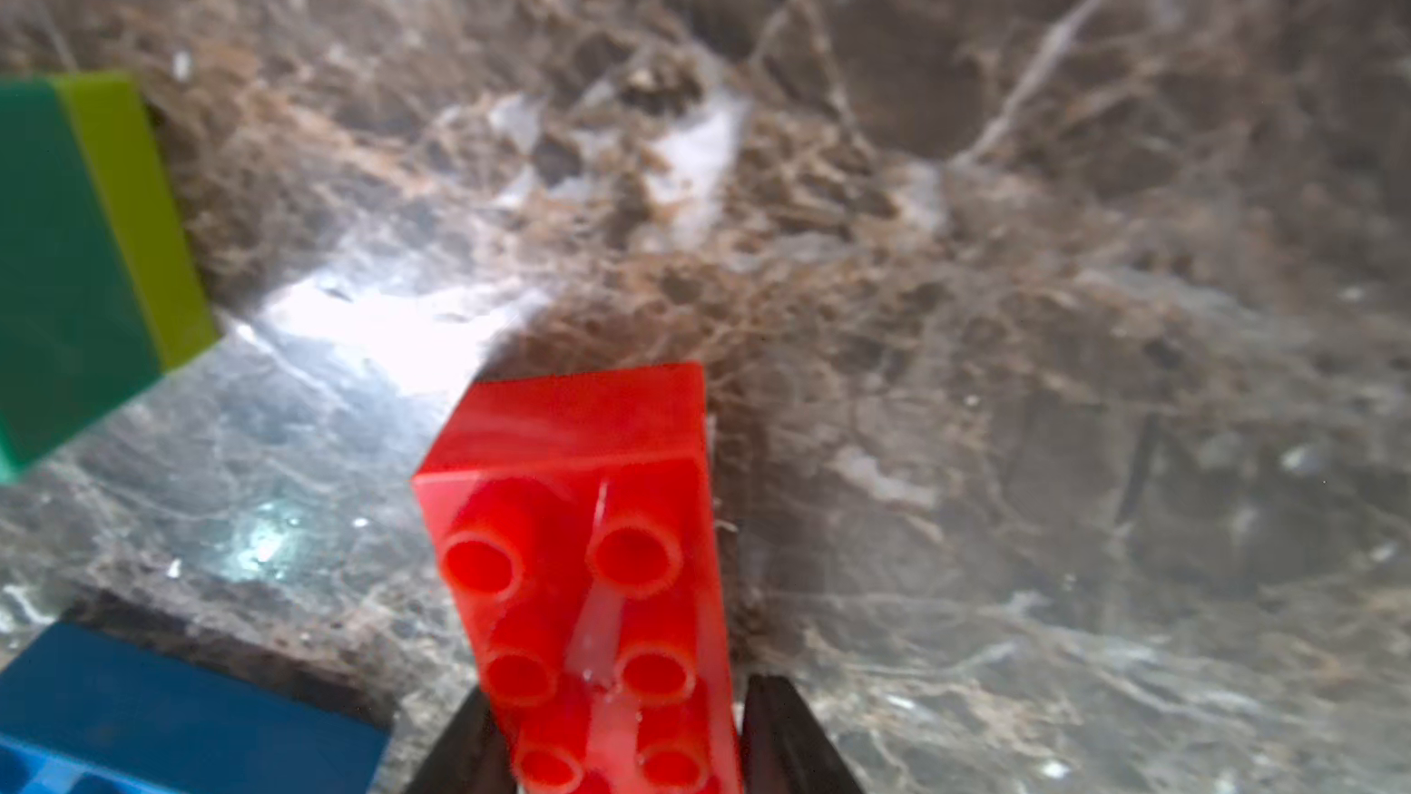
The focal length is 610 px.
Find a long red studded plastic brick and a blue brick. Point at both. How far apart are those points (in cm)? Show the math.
Long red studded plastic brick: at (559, 485), depth ≈ 6.7 cm
Blue brick: at (123, 757), depth ≈ 10.0 cm
Gap across the image ≈ 8.9 cm
Depth gap = 10.0 - 6.7 = 3.3 cm
Distance = √(gap across the image² + depth gap²) = √(8.9² + 3.3²) = 9.5 cm
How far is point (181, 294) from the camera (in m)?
0.08
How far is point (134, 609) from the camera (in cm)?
10.9
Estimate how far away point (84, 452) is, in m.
0.09
